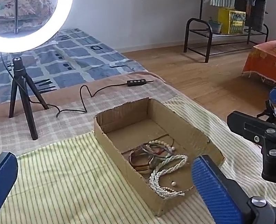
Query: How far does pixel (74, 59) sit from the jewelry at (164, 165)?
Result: Estimated: 29.2 in.
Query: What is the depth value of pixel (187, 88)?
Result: Looks like 57.9 in.
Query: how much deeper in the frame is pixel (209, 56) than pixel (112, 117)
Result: by 61.7 in
